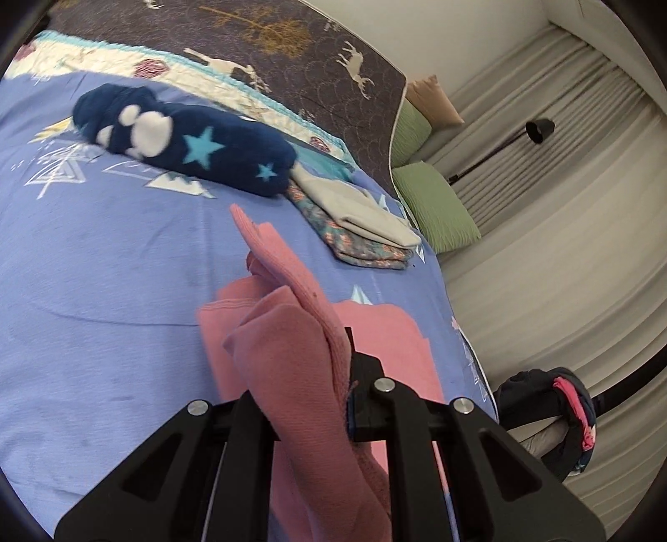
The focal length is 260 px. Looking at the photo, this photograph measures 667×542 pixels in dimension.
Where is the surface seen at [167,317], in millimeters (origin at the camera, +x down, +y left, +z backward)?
(34, 121, -161)

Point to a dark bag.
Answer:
[545,413]

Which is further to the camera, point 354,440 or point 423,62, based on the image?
point 423,62

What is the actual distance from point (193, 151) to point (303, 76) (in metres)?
0.75

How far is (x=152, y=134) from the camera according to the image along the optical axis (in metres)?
0.23

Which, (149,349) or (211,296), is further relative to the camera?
(211,296)

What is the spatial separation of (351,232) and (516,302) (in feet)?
3.76

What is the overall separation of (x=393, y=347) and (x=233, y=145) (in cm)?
33.6

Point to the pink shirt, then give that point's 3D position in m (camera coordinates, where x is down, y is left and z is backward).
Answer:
[292, 346], at (0.024, 0.012, -0.079)

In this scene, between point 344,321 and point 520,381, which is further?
point 520,381

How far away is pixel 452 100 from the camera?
1287 millimetres

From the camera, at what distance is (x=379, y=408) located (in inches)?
3.07

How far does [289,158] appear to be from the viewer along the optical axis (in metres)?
0.33

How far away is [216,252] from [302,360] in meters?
0.18

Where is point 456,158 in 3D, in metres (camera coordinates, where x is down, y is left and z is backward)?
(-0.678, -0.754, -1.313)

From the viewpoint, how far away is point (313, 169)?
60.6 cm

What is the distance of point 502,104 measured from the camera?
3.395 feet

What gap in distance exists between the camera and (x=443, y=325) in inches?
20.14

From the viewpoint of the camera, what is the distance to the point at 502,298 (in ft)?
3.59
